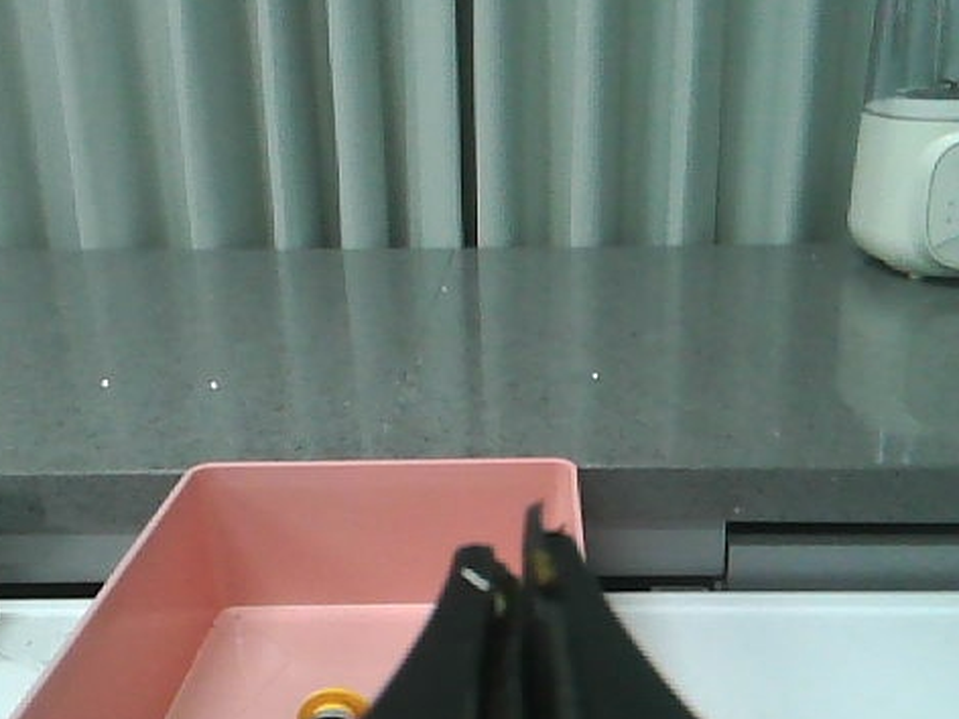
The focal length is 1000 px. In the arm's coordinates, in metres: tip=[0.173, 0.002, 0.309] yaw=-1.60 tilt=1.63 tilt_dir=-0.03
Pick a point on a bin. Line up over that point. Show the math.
Bin: pixel (122, 675)
Where the gripper would land: below the picture
Error right in the picture ≈ -0.205 m
Error up in the picture ≈ 0.325 m
Picture right, in the arm's axes = (cos(yaw), sin(yaw)) = (cos(-1.60), sin(-1.60)) = (-0.029, -1.000)
Picture up, in the arm's axes = (-sin(yaw), cos(yaw)) = (1.000, -0.029)
Move = error right · picture right + error up · picture up = -0.205 · (-0.029, -1.000) + 0.325 · (1.000, -0.029) = (0.331, 0.196) m
Target = tip + move = (0.173, 0.002) + (0.331, 0.196) = (0.504, 0.198) m
Length of the move = √(0.331² + 0.196²) = 0.385 m
Lined up before the move (within 0.02 m)? 0.385 ≥ 0.02, so no
